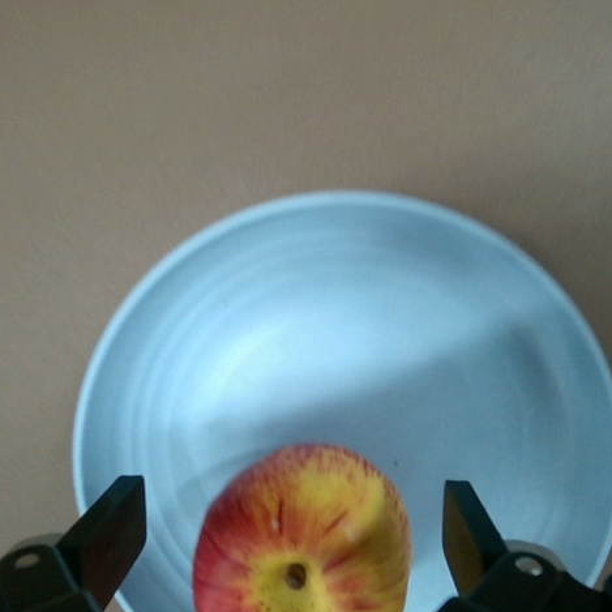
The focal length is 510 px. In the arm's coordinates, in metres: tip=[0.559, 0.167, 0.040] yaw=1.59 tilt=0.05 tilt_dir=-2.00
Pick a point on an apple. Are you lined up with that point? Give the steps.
Apple: pixel (304, 544)
Where the gripper would land: (295, 509)
Offset right in the picture: about 0.004 m
Offset up in the picture: about -0.002 m
Picture right, in the arm's axes = (cos(yaw), sin(yaw)) = (cos(1.59), sin(1.59)) = (-0.019, 1.000)
Picture up, in the arm's axes = (-sin(yaw), cos(yaw)) = (-1.000, -0.019)
Move = offset right * picture right + offset up * picture up = 0.004 * (-0.019, 1.000) + (-0.002) * (-1.000, -0.019) = (0.002, 0.004) m
New position = tip + move = (0.559, 0.167) + (0.002, 0.004) = (0.561, 0.171) m
Distance to move = sqrt(0.002^2 + 0.004^2) = 0.004 m
Lined up (within 0.02 m)? 0.004 < 0.02, so yes
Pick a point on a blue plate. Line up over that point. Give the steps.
Blue plate: pixel (368, 322)
Where the gripper would land: (295, 509)
Offset right in the picture: about 0.025 m
Offset up in the picture: about 0.058 m
Picture right, in the arm's axes = (cos(yaw), sin(yaw)) = (cos(1.59), sin(1.59)) = (-0.019, 1.000)
Picture up, in the arm's axes = (-sin(yaw), cos(yaw)) = (-1.000, -0.019)
Move = offset right * picture right + offset up * picture up = 0.025 * (-0.019, 1.000) + 0.058 * (-1.000, -0.019) = (-0.058, 0.024) m
New position = tip + move = (0.559, 0.167) + (-0.058, 0.024) = (0.501, 0.191) m
Distance to move = sqrt((-0.058)^2 + 0.024^2) = 0.063 m
Lined up before the move (within 0.02 m)? 0.063 >= 0.02, so no
